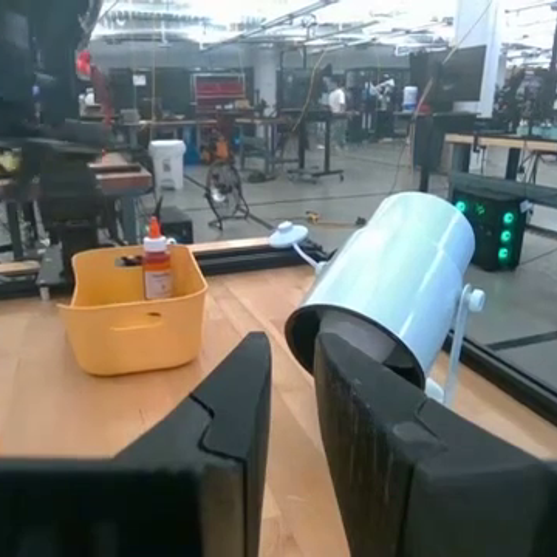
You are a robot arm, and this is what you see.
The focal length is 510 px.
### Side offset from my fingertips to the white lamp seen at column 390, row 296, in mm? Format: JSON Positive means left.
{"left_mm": -85}

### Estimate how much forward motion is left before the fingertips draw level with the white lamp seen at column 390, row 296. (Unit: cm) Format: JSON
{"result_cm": 21.8}

